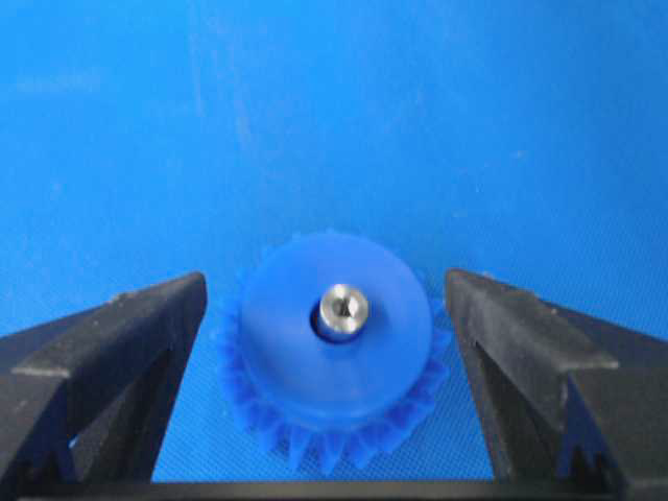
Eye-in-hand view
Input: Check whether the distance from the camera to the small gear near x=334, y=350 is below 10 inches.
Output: yes
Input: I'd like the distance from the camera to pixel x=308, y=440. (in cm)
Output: 17.3
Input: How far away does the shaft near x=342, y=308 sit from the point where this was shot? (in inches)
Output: 6.5
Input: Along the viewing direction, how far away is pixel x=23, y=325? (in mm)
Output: 206
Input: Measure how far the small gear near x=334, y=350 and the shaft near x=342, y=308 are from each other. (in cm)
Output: 1.0
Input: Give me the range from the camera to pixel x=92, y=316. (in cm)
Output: 11.6
